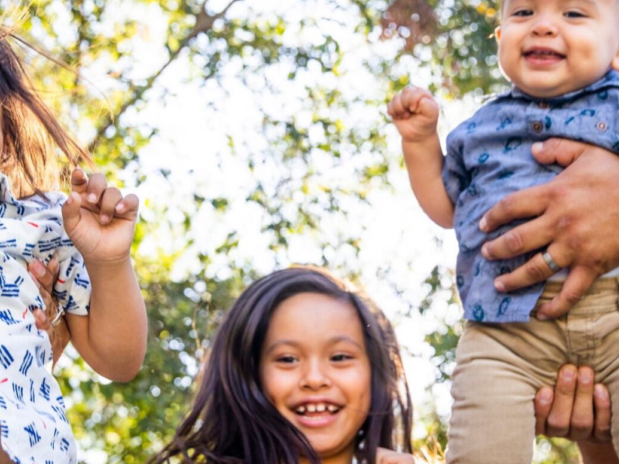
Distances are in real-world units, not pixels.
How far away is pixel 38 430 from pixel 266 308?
3.61 feet

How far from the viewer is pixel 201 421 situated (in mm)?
3304

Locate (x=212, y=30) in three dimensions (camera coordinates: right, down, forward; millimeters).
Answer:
(-486, -1009, 6567)

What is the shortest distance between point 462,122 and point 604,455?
0.89m

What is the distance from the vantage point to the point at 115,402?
19.2 ft

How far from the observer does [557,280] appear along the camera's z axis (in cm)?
271

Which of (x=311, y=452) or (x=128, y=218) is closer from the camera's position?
(x=128, y=218)

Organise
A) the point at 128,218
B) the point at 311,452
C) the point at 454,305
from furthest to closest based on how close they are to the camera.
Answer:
the point at 454,305
the point at 311,452
the point at 128,218

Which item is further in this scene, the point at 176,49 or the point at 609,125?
the point at 176,49

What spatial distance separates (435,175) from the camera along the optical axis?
2907 millimetres

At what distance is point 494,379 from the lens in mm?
2720

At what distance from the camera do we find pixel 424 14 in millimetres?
6388

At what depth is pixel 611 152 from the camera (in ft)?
8.88

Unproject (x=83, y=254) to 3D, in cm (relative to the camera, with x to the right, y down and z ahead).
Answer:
(-43, 4, 249)

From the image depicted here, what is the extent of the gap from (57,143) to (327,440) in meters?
0.95

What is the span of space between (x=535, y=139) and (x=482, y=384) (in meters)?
0.54

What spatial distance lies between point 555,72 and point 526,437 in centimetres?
77

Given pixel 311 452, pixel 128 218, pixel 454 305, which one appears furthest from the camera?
pixel 454 305

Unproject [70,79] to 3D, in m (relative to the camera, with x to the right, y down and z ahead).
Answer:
(-1.11, -0.70, 6.05)

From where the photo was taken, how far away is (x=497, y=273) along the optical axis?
9.04 ft

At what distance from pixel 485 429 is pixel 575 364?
244 millimetres

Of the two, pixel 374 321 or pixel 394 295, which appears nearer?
pixel 374 321

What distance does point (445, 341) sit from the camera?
5404 mm
